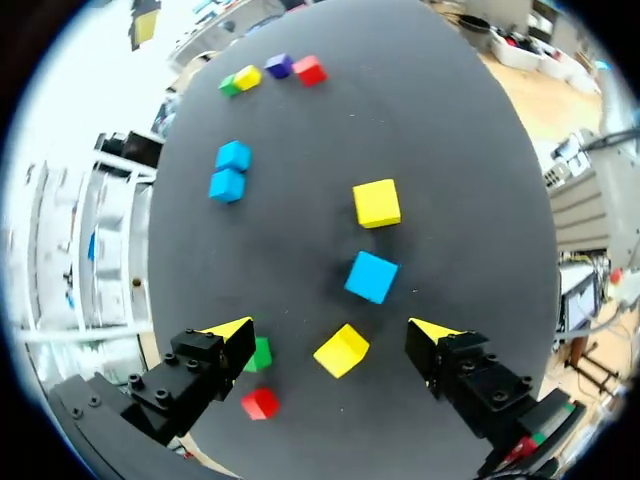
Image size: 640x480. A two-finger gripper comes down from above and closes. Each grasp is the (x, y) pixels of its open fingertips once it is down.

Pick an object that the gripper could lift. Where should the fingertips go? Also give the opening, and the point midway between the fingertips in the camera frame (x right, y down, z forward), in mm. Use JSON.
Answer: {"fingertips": [[324, 327], [364, 366]], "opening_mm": 52, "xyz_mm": [13, 91, 171]}

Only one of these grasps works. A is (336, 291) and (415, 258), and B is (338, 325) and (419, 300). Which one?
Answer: A

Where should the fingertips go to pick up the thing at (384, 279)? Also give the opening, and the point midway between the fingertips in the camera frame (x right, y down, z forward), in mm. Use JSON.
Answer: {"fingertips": [[346, 263], [404, 287]], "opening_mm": 53, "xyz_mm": [37, 26, 168]}

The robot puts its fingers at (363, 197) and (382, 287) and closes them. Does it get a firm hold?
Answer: No

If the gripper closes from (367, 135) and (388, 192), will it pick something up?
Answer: No

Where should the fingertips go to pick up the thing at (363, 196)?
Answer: [[349, 214], [411, 203]]

